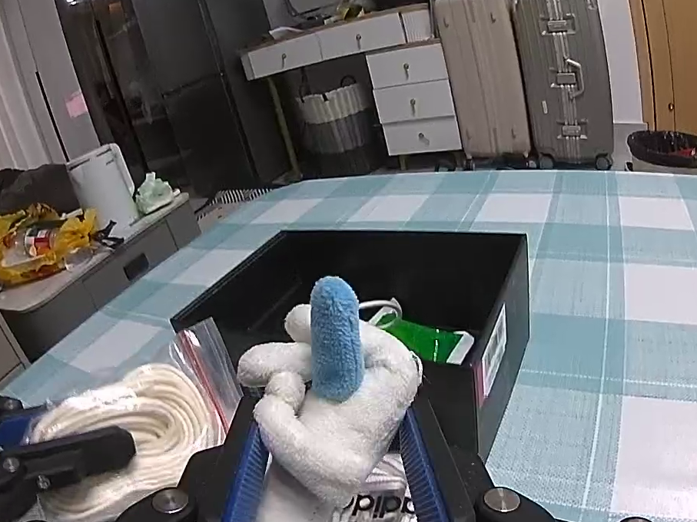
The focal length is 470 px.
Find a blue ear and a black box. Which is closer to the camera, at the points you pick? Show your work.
Blue ear: at (334, 303), depth ≈ 10.8 cm
Black box: at (449, 279), depth ≈ 29.0 cm
Depths: 10.8 < 29.0
Closer: blue ear
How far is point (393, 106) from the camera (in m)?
1.93
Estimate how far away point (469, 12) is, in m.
1.54
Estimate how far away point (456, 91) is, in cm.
176.3
